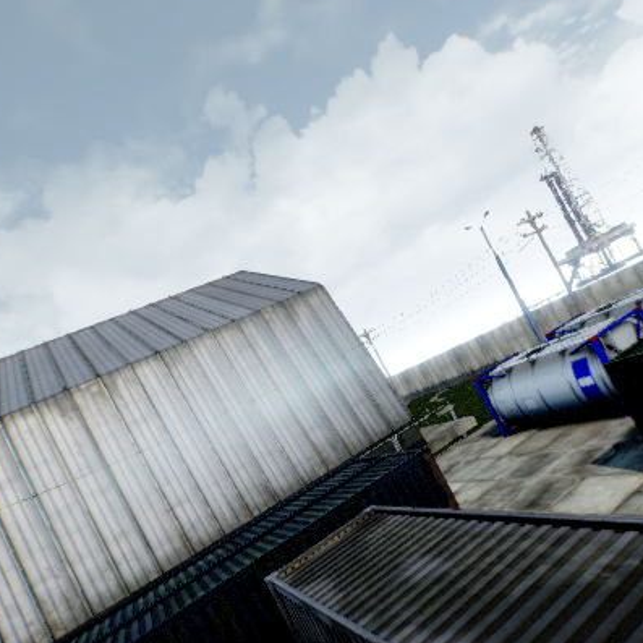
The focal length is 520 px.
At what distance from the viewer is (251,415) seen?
86.5 feet

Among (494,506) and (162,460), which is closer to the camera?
(494,506)

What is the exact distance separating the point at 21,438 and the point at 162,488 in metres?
6.44

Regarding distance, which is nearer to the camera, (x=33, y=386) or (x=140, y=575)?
(x=140, y=575)

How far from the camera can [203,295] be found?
37.2m

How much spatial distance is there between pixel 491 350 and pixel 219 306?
25620 mm

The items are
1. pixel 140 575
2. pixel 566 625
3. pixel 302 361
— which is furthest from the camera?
pixel 302 361

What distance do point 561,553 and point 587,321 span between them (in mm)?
20845

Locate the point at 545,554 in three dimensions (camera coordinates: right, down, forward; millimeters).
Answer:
(2436, 2550, 5264)

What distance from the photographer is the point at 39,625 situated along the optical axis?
20.3 meters

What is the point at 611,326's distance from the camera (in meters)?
17.0

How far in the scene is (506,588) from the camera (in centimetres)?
501

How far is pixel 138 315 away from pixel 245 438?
589 inches

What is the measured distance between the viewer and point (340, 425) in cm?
2705

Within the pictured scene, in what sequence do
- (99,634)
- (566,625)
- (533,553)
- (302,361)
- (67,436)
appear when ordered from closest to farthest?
(566,625), (533,553), (99,634), (67,436), (302,361)

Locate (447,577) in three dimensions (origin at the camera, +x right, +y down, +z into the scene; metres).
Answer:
(1.53, 3.10, 5.91)

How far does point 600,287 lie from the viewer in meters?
34.4

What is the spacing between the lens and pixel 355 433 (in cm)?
2698

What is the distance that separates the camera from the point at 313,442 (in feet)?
86.2

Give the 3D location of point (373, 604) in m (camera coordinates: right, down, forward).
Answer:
(0.67, 3.63, 6.29)

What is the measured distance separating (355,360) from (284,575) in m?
20.1

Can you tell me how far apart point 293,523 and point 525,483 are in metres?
7.61

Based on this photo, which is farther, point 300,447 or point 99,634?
point 300,447
